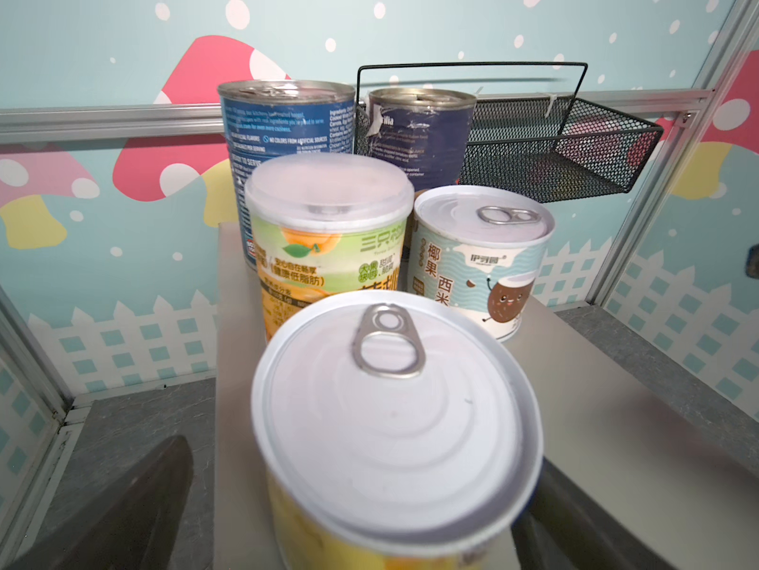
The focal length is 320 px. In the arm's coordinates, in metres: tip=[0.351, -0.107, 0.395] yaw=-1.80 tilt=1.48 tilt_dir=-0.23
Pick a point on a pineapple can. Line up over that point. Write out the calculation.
Pineapple can: pixel (394, 424)
Where the gripper would land: (341, 458)
Gap right in the image ~ 0.013 m
Gap up in the image ~ -0.004 m
Image right, in the arm's axes = (cos(yaw), sin(yaw)) = (cos(-1.80), sin(-1.80)) = (-0.227, -0.974)
Image up, in the arm's axes = (-sin(yaw), cos(yaw)) = (0.974, -0.227)
Move = gap right * image right + gap up * image up = 0.013 * (-0.227, -0.974) + (-0.004) * (0.974, -0.227) = (-0.007, -0.012) m
New position = tip + move = (0.351, -0.107) + (-0.007, -0.012) = (0.344, -0.119) m
Length of the move = sqrt((-0.007)**2 + (-0.012)**2) = 0.014 m
Lined up to begin with (within 0.02 m)? 0.014 < 0.02, so yes
